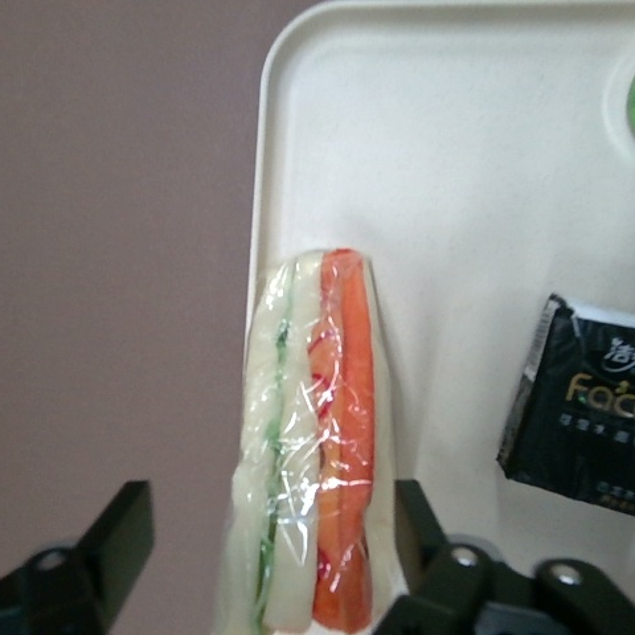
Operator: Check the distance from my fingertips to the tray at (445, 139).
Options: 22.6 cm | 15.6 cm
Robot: 15.6 cm
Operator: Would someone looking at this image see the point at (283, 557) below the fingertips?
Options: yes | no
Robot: yes
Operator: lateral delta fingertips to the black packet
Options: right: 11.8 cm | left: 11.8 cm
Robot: right: 11.8 cm
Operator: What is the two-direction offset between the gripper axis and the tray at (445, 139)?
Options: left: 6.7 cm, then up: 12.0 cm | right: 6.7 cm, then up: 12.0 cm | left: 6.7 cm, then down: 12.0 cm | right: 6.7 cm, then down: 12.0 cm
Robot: right: 6.7 cm, then up: 12.0 cm
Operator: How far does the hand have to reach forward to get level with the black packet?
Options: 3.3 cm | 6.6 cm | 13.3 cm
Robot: 3.3 cm
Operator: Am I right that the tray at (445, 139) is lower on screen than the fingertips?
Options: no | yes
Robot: no
